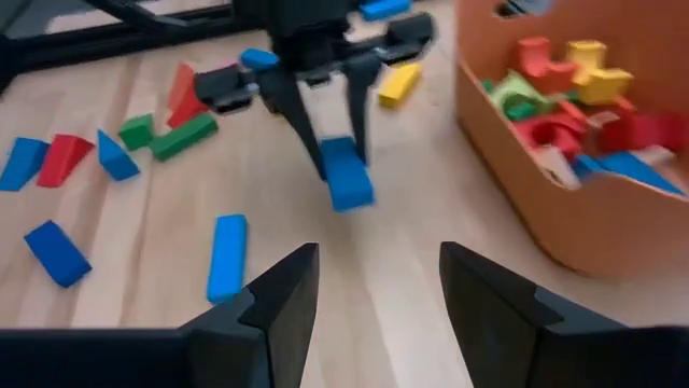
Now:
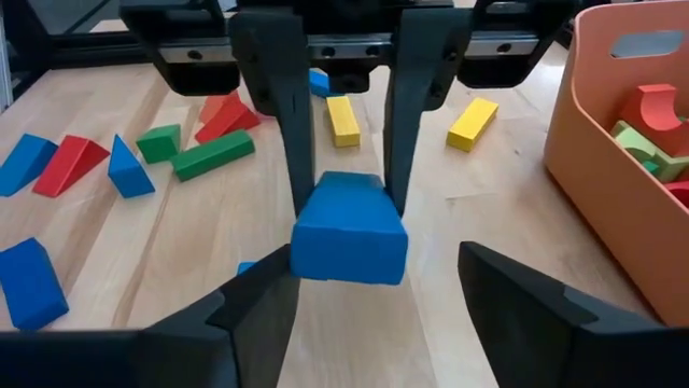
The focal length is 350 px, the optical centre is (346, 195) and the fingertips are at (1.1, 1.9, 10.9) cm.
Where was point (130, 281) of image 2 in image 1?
[135, 241]
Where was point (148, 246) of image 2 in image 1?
[144, 214]
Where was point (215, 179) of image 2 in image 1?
[190, 156]
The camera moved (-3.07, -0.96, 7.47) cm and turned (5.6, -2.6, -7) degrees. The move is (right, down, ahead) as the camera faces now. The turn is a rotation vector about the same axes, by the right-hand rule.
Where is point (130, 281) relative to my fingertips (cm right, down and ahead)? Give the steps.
Same point in image 1: (135, 241)
Lens distortion: small
Corrected for the turn = (135, 241) rotated by (-5.6, 2.6, 7) degrees = (147, 250)
Shift in y = 250 − 281 = -31 px
Pixels from centre = 250 − 195 = 55 px
Depth = (focal length × move down − pixels from centre × move ahead) ÷ shift = (350 × (-0.96) − 55 × 7.47) ÷ (-31) = (-336 − 410.85) ÷ (-31) = -746.85 ÷ (-31) = 24.1 cm
Right of the camera = (x − centre x) × depth ÷ focal length = (130 − 346) × 24.1 ÷ 350 = -14.9 cm
Down from the camera = (y − centre y) × depth ÷ focal length = (281 − 195) × 24.1 ÷ 350 = 5.9 cm
From the fingertips = (right, down, depth) − fingertips = (-14.9, 5.9, 24.1) − (1.1, 1.9, 10.9) = (-16.0, 4.0, 13.2) cm
Between the fingers? no
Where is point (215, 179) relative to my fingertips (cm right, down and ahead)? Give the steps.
Same point in image 1: (190, 156)
Lens distortion: small
Corrected for the turn = (190, 156) rotated by (-5.6, 2.6, 7) degrees = (214, 173)
Shift in y = 173 − 179 = -6 px, too small to triangulate
Estimated depth ≈ 31.5 cm
Right of the camera = (x − centre x) × depth ÷ focal length = (215 − 346) × 31.5 ÷ 350 = -11.8 cm
Down from the camera = (y − centre y) × depth ÷ focal length = (179 − 195) × 31.5 ÷ 350 = -1.4 cm
From the fingertips = (right, down, depth) − fingertips = (-11.8, -1.4, 31.5) − (1.1, 1.9, 10.9) = (-12.9, -3.3, 20.6) cm
Between the fingers? no
